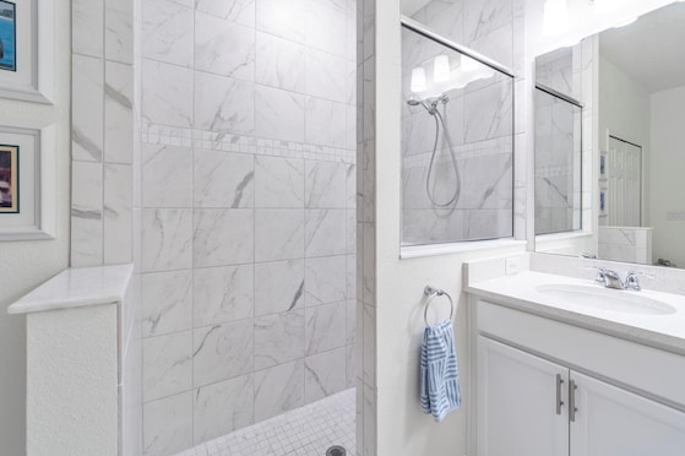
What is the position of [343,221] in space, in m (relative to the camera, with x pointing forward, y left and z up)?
(2.25, -0.01, 0.05)

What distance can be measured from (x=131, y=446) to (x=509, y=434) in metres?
1.44

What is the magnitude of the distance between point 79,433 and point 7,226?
1.97ft

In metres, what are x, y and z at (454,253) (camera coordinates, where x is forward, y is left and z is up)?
(1.41, -0.52, -0.11)

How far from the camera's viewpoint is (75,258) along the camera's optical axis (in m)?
0.97

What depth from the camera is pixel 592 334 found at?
1066 millimetres

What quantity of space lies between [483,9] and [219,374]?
2776mm

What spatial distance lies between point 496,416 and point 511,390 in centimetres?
16

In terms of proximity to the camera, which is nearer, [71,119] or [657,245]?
[71,119]

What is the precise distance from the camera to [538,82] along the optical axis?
171 centimetres

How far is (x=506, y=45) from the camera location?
182cm

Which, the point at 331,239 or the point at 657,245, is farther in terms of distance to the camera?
the point at 331,239

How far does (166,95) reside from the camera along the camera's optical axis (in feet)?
5.37

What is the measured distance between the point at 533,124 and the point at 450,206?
66cm

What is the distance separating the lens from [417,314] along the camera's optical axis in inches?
51.8

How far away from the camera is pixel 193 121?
1.70 metres

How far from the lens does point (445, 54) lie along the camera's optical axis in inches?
69.2

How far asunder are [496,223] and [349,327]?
1253 millimetres

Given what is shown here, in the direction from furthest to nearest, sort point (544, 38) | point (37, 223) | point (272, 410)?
1. point (272, 410)
2. point (544, 38)
3. point (37, 223)

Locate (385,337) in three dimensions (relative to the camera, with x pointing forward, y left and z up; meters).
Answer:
(1.23, -0.17, -0.43)

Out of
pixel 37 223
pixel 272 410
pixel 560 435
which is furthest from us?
pixel 272 410

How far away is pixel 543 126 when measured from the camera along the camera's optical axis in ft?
5.63

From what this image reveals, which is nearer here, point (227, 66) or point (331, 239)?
point (227, 66)
